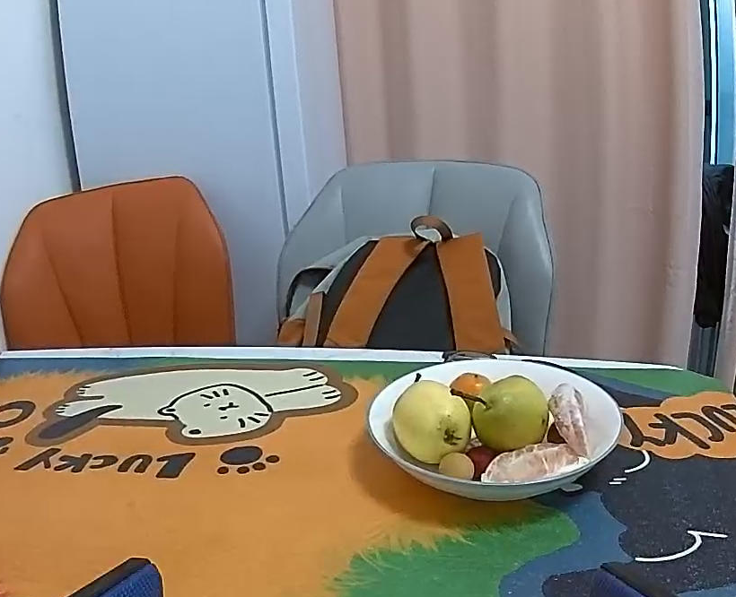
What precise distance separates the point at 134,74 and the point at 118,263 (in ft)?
1.347

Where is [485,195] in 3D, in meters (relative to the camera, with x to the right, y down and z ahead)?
(0.189, -0.171, 1.077)

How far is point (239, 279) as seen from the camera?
4.629 feet

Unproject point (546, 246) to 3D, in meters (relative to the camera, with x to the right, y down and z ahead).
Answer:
(0.270, -0.083, 0.996)

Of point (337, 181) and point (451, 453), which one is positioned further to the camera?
point (337, 181)

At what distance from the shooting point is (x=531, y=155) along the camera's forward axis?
5.548ft

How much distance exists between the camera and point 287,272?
1137 mm

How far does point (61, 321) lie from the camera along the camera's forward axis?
1260 mm

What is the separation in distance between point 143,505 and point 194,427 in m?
0.128

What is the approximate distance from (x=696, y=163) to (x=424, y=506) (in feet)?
4.863

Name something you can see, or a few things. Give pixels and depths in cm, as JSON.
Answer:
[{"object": "yellow pear", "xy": [430, 423], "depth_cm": 49.1}, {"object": "green pear", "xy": [510, 410], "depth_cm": 47.9}, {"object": "white bowl", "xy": [389, 440], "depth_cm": 51.7}]

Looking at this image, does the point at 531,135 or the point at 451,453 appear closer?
the point at 451,453

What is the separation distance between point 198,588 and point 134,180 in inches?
45.51

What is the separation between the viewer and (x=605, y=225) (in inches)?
65.97

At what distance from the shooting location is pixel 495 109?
65.81 inches

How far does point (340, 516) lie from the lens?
472 millimetres

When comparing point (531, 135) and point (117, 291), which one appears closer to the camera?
point (117, 291)

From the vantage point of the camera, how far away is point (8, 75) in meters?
1.204
